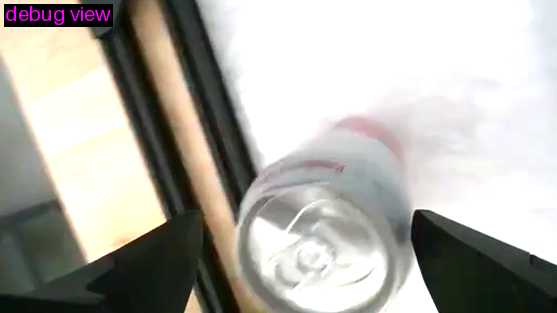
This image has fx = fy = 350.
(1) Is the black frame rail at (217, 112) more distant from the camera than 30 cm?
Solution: No.
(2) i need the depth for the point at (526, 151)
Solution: Roughly 19.9 cm.
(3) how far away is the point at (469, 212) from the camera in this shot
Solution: Roughly 21.5 cm.
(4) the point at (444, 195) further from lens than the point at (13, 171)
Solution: No.
